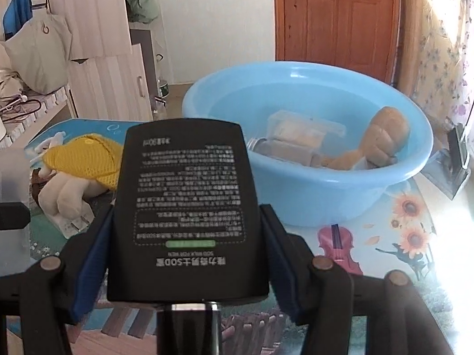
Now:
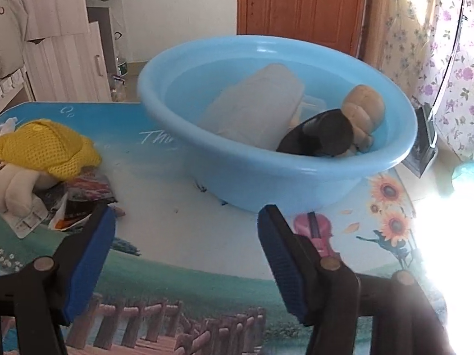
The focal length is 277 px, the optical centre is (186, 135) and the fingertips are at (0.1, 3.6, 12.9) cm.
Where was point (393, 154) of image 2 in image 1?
[407, 168]
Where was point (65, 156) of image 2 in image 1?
[114, 167]
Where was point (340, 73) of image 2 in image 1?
[368, 96]
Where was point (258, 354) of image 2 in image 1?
[276, 349]
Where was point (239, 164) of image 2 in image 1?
[271, 178]
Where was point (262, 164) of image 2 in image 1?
[291, 177]
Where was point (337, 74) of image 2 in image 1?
[365, 97]
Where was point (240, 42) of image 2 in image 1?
[275, 68]
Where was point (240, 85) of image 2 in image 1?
[275, 108]
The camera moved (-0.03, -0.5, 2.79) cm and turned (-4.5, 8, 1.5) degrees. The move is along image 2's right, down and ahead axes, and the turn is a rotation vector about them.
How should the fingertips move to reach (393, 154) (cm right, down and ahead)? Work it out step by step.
In image 1: (407, 168)
Lens distortion: too large to triangulate
Estimated depth ≈ 13.7 cm
Right of the camera ≈ 12.9 cm
Down from the camera ≈ 1.2 cm
From the fingertips = (right, down, depth) - fingertips = (12.9, 1.2, 13.7) - (0.1, 3.6, 12.9) = (12.8, -2.4, 0.8) cm
Between the fingers? no
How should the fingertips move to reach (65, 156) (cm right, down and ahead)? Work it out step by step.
In image 1: (114, 167)
Lens distortion: small
Without the rotation = (114, 167) rotated by (4.5, -8, -1.5) degrees = (72, 149)
Disparity in x = 72 - 65 = 7 px, too small to triangulate
Estimated depth ≈ 22.6 cm
Right of the camera ≈ -10.6 cm
Down from the camera ≈ 1.8 cm
From the fingertips = (right, down, depth) - fingertips = (-10.6, 1.8, 22.6) - (0.1, 3.6, 12.9) = (-10.7, -1.8, 9.7) cm
Between the fingers? no
